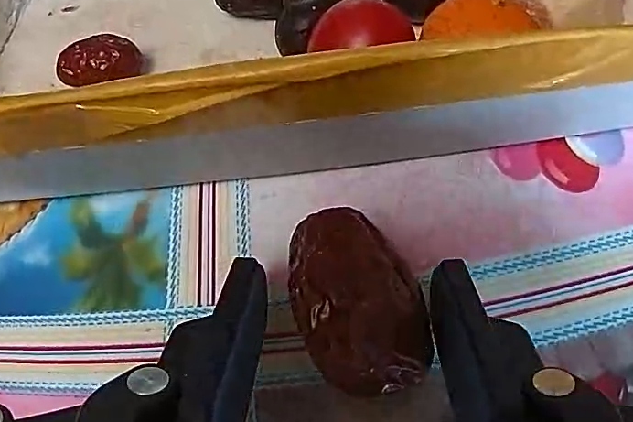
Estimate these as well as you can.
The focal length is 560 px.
[request] If the gripper ignored the item closer to the image's top edge, which of the red tomato at (359, 25) or the wrinkled dark-brown date at (357, 302) would it pick?
[reply] The wrinkled dark-brown date
[request] If the photo is revealed on screen with an upward wipe, which of the wrinkled dark-brown date at (357, 302) or the red tomato at (359, 25) shows up first?
[reply] The wrinkled dark-brown date
